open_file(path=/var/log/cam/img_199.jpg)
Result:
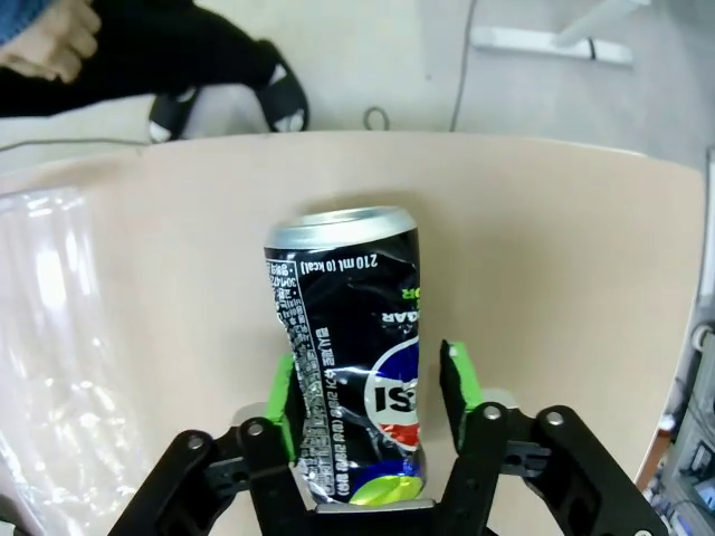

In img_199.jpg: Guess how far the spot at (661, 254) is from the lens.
13.4 cm
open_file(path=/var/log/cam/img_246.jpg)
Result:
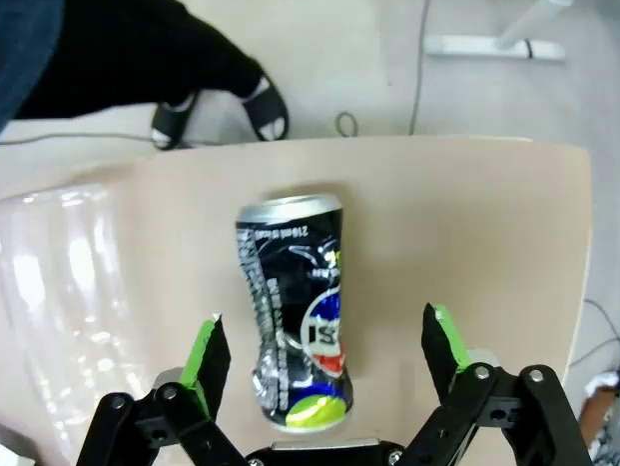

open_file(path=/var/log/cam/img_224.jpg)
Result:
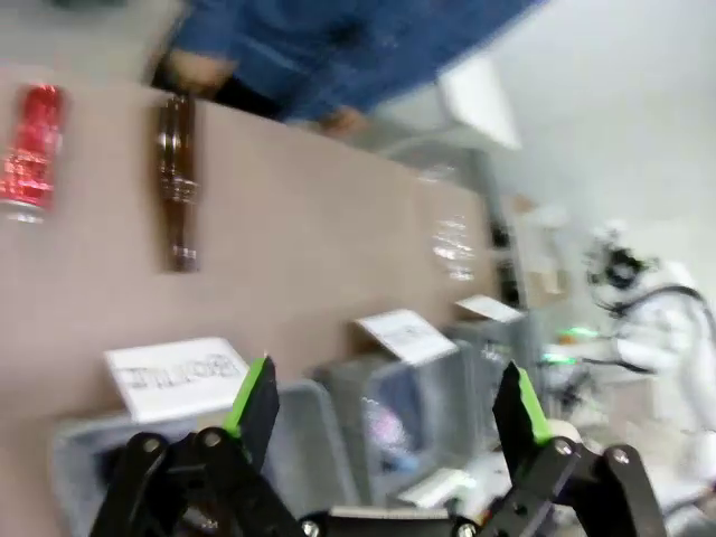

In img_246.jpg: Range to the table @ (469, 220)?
17.3 cm
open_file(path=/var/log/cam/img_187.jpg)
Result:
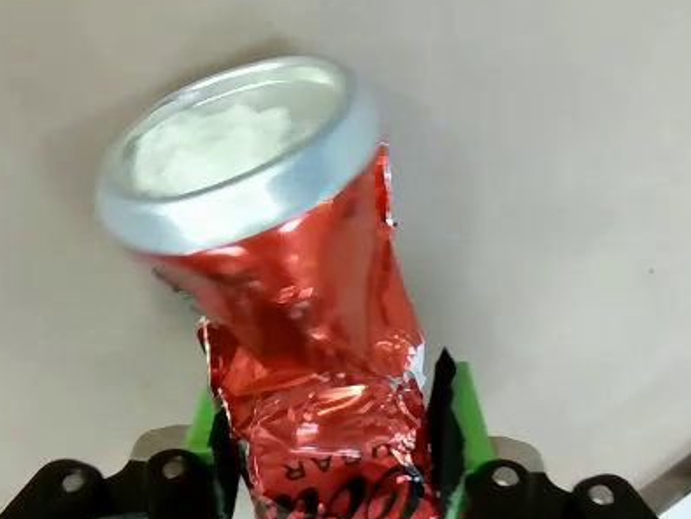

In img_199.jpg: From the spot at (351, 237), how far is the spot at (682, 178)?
14.1 cm
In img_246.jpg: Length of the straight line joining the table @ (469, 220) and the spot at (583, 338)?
111.3 cm
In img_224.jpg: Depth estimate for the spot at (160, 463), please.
8.6 cm
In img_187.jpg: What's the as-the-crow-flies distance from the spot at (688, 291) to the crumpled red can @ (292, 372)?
14.9 cm
